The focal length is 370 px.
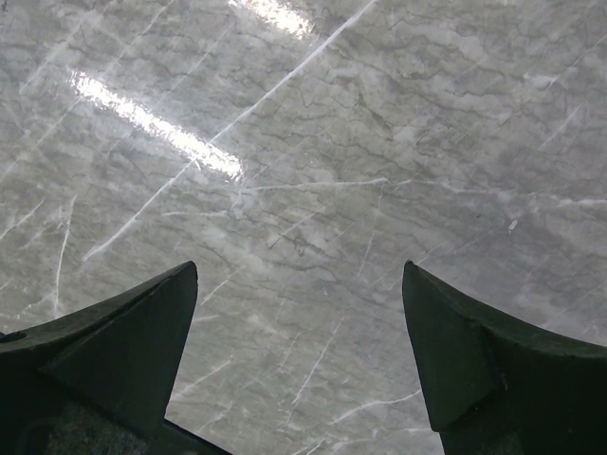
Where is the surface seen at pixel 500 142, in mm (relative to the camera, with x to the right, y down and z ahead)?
(110, -48, 216)

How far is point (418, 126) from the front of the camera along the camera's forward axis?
21.9 cm

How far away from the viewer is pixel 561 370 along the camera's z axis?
53 mm

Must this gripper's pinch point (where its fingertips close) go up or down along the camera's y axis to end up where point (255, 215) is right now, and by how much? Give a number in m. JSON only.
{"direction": "up", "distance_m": 0.025}

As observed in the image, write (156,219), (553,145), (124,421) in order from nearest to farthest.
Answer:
(124,421)
(553,145)
(156,219)

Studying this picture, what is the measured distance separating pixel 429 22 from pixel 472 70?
3.6cm

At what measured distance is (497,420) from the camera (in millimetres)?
72

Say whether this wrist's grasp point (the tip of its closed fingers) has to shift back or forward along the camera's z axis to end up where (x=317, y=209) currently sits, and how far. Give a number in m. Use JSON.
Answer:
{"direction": "forward", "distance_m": 0.093}

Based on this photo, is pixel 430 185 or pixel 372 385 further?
pixel 372 385

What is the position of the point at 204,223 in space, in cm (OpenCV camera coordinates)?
(-7.3, -0.2, 25.4)

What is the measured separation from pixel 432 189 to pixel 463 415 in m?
0.160

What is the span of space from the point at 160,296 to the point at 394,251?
6.47 inches

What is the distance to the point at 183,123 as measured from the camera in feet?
0.770

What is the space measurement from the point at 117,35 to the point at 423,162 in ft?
0.657

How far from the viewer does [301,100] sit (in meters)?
0.222

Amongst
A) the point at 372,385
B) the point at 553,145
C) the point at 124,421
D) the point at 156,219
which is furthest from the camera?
the point at 372,385

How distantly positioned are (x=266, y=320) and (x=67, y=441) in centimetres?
19.9

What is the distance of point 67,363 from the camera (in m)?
0.072

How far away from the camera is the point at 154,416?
4.32 inches

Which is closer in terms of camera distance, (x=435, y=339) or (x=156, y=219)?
(x=435, y=339)

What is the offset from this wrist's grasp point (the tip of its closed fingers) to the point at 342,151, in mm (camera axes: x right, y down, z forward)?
(25, -64, 79)

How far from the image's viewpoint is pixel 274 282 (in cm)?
26.2

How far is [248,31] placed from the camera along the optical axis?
0.702 feet

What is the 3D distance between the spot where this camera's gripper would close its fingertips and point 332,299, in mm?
117

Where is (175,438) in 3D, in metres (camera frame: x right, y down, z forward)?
(-0.116, 0.183, 0.318)

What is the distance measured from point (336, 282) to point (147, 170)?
14.7cm

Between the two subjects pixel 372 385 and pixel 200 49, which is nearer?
pixel 200 49
